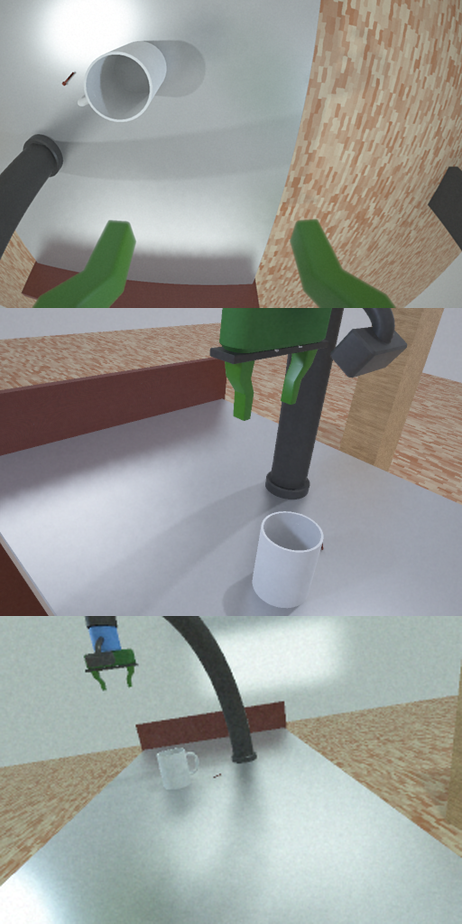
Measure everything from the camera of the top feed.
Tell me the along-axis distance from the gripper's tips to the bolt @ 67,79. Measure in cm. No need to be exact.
29 centimeters.
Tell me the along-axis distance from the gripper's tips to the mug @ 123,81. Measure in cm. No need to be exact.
29 centimeters.
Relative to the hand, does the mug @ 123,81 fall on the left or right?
Left.
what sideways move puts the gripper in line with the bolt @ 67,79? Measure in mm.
229 millimeters left.
